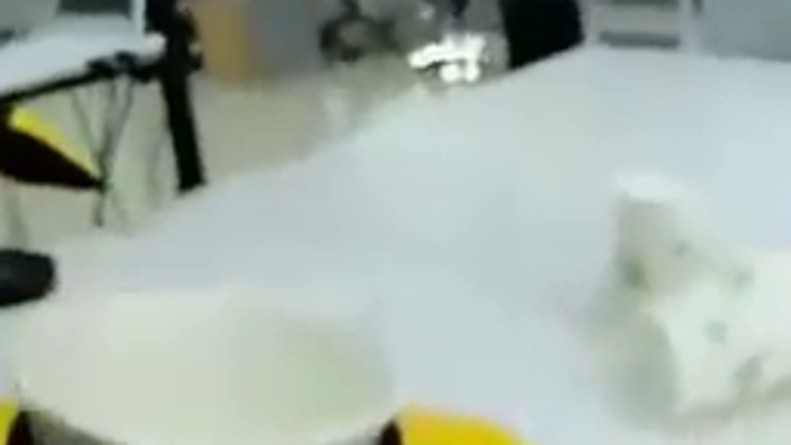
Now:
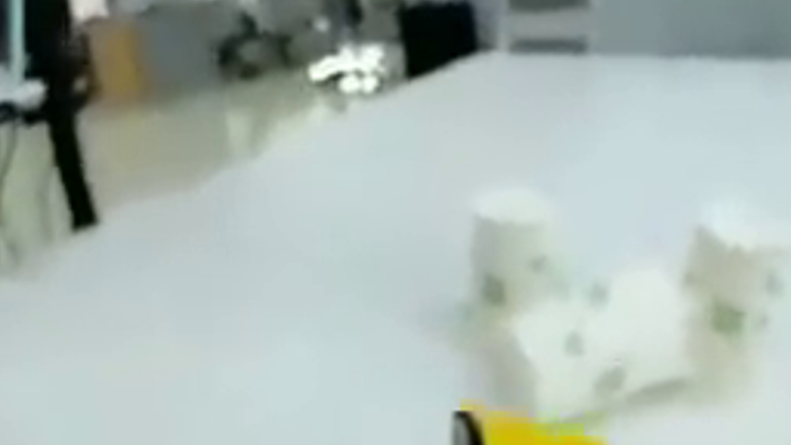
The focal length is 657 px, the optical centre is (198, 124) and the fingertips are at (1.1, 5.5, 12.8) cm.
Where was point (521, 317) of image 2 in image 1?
[664, 302]
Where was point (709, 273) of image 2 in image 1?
out of view
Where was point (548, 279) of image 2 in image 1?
[694, 264]
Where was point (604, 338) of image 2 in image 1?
[746, 328]
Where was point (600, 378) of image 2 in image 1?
[739, 370]
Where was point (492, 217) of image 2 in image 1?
[640, 198]
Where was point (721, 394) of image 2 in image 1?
out of view
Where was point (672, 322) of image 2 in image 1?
out of view
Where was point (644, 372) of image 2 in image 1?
[781, 366]
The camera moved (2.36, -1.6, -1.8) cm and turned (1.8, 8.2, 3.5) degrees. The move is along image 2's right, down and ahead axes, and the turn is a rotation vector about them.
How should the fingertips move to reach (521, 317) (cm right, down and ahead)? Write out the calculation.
In image 1: (664, 302)
Lens distortion: too large to triangulate
Depth by eye ≈ 26.6 cm
Right of the camera ≈ 14.8 cm
Down from the camera ≈ 8.8 cm
Offset = (right, down, depth) - fingertips = (14.8, 8.8, 26.6) - (1.1, 5.5, 12.8) = (13.7, 3.3, 13.8) cm
Between the fingers? no
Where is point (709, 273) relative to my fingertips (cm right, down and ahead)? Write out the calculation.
In image 1: out of view, so can't triangulate
Depth by eye ≈ 22.4 cm
Right of the camera ≈ 23.0 cm
Down from the camera ≈ 6.7 cm
Offset = (right, down, depth) - fingertips = (23.0, 6.7, 22.4) - (1.1, 5.5, 12.8) = (21.9, 1.2, 9.6) cm
Between the fingers? no
